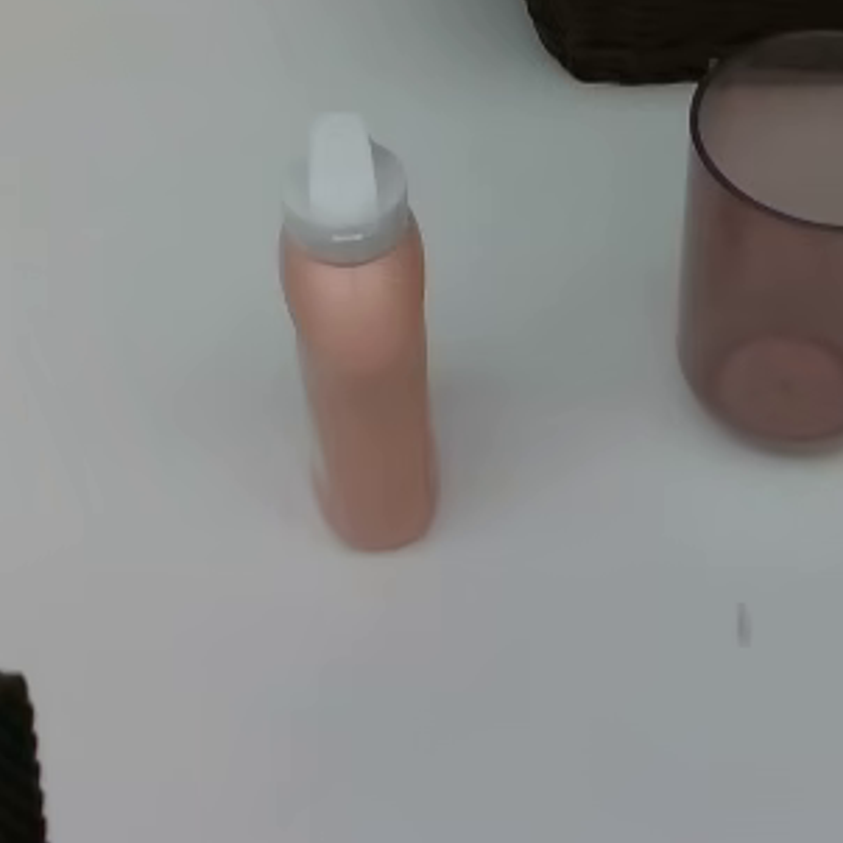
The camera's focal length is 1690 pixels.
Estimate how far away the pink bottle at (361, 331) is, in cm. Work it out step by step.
True size ≈ 2.9 cm
Edges: (297, 336), (423, 328)
Size in pixels = √((423 − 297)² + (336 − 328)²) = 126 px
Depth = focal length × true size / size in pixels = 1690 × 2.9 / 126 = 38.9 cm
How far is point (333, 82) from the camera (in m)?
0.557
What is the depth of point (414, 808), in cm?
39.5
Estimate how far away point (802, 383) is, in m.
0.430
